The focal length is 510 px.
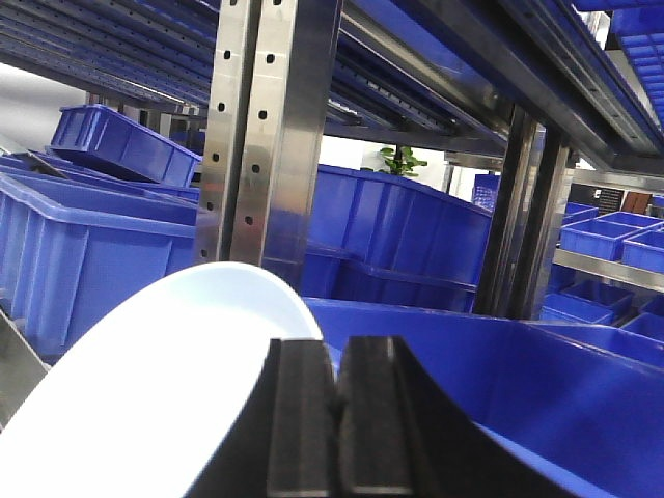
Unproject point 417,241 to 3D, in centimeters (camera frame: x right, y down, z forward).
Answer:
(16.6, 2.0, 100.8)

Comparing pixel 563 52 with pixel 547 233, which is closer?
pixel 563 52

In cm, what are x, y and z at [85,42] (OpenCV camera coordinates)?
(-50.0, -38.3, 105.0)

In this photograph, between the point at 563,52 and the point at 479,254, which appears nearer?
the point at 563,52

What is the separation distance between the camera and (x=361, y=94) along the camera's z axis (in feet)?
3.169

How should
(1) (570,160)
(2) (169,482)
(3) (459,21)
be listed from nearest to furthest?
(2) (169,482)
(3) (459,21)
(1) (570,160)

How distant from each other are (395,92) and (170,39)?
418 mm

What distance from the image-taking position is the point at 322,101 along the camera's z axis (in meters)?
0.498

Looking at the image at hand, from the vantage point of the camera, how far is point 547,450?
0.715 metres

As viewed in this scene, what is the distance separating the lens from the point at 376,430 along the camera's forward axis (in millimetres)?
81

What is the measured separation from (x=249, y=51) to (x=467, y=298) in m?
0.798

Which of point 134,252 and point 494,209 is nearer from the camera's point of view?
point 134,252

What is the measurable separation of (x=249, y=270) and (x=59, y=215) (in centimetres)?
42.8

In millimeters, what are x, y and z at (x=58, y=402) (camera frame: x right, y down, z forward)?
(-127, 79, 240)

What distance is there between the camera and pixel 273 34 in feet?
1.537

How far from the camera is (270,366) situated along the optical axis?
10.2 cm

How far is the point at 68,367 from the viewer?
0.245 meters

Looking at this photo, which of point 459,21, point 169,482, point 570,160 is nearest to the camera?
point 169,482

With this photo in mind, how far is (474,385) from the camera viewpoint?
722mm

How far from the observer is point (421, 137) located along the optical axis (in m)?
1.195

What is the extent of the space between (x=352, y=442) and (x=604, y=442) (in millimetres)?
700

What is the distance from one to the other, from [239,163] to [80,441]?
1.081 ft

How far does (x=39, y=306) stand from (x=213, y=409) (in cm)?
47.3
